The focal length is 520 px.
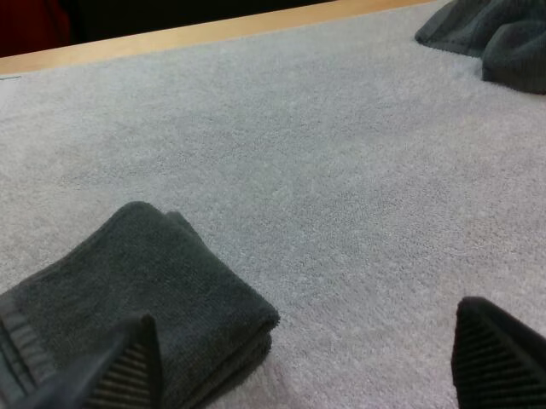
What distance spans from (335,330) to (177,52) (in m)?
0.429

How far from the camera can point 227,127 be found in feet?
1.739

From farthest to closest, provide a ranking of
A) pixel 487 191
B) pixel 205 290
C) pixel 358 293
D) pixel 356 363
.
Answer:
pixel 487 191, pixel 358 293, pixel 356 363, pixel 205 290

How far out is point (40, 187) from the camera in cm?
48.5

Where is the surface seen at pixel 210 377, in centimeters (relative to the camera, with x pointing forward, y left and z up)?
(30.9, 4.3, -9.7)

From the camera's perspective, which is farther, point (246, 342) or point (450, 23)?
point (450, 23)

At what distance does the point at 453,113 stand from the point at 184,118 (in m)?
0.273

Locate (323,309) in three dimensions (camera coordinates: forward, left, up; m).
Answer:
(0.373, -0.029, -0.069)

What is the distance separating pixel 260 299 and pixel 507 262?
0.196 metres

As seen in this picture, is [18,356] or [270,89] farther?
[270,89]

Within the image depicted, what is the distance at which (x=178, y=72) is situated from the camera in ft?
1.997

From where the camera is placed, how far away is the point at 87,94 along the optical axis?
1.931 ft

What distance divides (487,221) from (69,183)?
371 mm

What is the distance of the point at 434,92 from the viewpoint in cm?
54.5

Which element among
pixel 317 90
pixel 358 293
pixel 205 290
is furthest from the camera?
pixel 317 90

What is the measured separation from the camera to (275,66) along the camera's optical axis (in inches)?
23.75

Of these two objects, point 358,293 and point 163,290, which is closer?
point 163,290

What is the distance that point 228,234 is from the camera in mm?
430

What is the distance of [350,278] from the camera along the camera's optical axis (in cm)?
39.1

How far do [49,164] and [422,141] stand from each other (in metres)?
0.360

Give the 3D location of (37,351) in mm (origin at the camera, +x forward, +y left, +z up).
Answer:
(299, 140, -79)

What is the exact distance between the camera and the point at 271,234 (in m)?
0.426

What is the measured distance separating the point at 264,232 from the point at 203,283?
0.448 feet
